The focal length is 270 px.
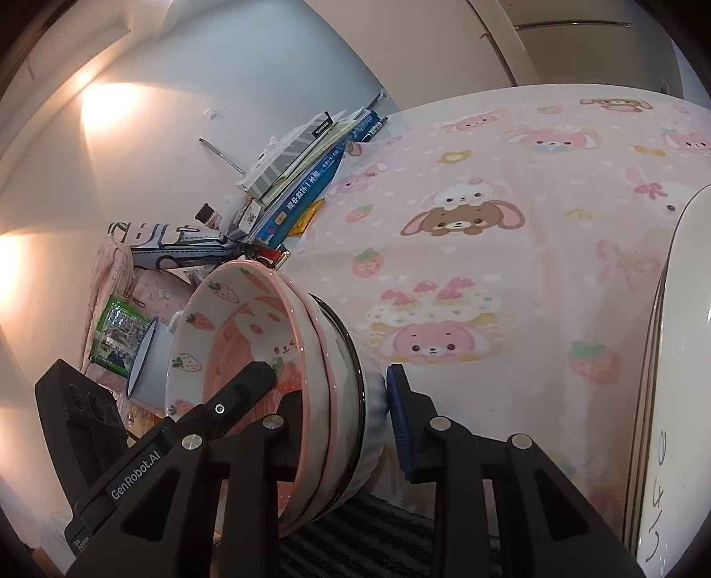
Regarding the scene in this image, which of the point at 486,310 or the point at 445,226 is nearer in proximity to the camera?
the point at 486,310

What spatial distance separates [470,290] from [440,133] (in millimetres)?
228

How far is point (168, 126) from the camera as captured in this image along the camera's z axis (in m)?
1.45

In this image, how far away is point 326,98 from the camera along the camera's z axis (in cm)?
246.2

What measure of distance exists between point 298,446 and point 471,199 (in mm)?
201

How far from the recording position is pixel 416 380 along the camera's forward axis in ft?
0.48

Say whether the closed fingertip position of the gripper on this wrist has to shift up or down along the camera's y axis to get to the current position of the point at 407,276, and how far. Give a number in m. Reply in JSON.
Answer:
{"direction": "up", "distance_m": 0.053}

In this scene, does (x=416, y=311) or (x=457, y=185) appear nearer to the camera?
(x=416, y=311)

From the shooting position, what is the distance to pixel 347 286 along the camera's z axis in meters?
0.23

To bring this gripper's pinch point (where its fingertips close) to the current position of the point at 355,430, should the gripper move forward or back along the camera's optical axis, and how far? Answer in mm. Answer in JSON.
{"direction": "back", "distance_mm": 45}

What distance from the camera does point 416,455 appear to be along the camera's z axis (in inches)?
2.70

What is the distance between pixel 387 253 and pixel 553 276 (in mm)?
128

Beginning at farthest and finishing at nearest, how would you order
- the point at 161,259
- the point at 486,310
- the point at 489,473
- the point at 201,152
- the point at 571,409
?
the point at 201,152 > the point at 161,259 > the point at 486,310 > the point at 571,409 > the point at 489,473

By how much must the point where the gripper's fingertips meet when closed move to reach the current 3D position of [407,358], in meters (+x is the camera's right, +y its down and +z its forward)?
(0.030, -0.002, 0.028)

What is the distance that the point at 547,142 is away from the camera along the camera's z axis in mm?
165

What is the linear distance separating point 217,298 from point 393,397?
0.10 meters

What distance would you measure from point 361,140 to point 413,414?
0.41 meters

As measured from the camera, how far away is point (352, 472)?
0.08 metres

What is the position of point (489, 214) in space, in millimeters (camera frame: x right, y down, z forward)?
(96, -61, 173)

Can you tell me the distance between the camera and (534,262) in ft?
0.44

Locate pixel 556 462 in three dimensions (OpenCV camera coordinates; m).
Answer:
(0.088, 0.071, 0.079)

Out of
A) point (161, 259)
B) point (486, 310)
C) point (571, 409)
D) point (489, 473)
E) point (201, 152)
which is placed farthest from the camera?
point (201, 152)

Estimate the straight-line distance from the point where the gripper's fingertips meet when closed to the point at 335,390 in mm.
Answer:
52

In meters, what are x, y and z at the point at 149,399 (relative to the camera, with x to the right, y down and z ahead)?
(-0.215, 0.105, 0.211)

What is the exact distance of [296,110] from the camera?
223.5 cm

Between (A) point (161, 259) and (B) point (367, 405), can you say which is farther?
(A) point (161, 259)

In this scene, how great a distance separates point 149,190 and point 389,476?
222.1 cm
